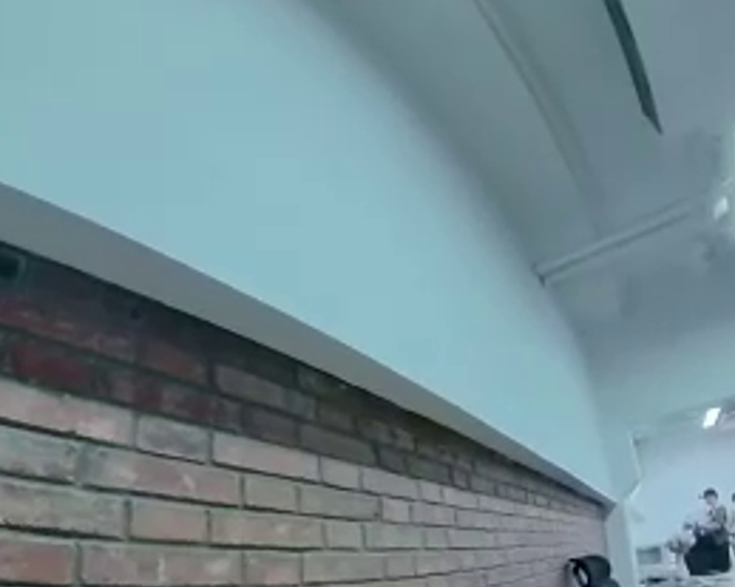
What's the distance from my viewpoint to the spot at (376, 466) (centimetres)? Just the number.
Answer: 86.1
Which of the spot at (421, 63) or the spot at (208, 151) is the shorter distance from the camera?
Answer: spot at (208, 151)
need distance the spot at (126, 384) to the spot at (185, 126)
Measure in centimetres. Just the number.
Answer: 38.8
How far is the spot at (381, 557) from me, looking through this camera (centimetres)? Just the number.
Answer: 74.9
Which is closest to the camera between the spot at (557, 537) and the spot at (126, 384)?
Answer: spot at (126, 384)
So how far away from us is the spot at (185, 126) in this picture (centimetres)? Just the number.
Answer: 60.6
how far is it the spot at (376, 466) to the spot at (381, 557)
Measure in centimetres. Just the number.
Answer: 19.2
